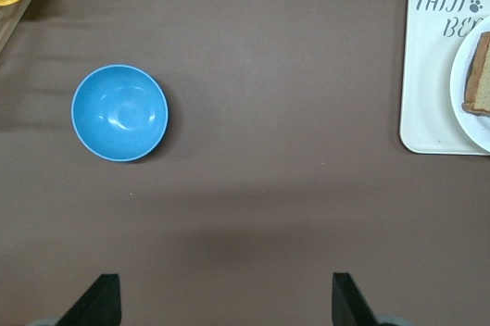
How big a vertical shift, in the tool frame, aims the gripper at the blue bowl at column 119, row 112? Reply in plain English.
7.8 cm up in the tool frame.
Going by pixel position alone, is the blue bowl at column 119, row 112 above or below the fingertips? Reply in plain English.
In the picture, the blue bowl at column 119, row 112 is above the fingertips.
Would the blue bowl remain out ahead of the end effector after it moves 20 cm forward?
Yes.
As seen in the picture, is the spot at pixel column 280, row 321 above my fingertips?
No.
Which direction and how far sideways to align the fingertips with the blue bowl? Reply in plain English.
Probably 18.5 cm to the left.
